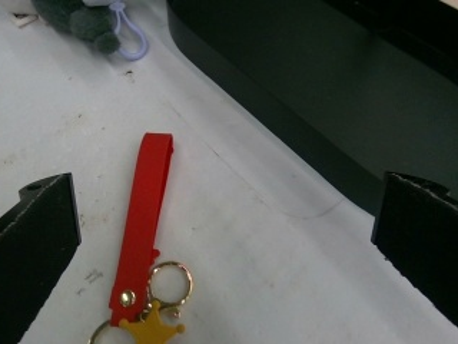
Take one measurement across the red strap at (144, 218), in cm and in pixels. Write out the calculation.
True span ~ 10.1 cm
Endpoints: (125, 318), (162, 134)
Span in the image = sqrt((162 - 125)**2 + (318 - 134)**2) = 188 px
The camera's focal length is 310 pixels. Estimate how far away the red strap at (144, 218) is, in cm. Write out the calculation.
Distance = focal length * true span / span in the image = 310 * 10.1 / 188 = 16.7 cm
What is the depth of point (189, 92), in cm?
22.1
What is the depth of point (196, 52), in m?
0.22
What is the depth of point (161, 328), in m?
0.15
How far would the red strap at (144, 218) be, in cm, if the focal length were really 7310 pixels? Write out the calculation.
Distance = focal length * true span / span in the image = 7310 * 10.1 / 188 = 392.7 cm
